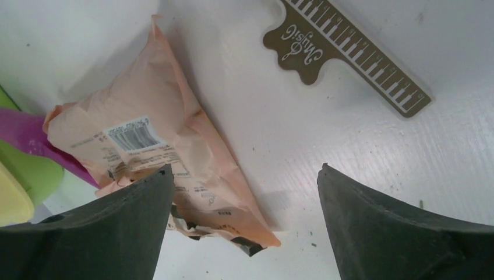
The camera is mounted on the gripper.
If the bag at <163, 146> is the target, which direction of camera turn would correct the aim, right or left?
left

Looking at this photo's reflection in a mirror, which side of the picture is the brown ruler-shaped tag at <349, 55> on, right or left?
left

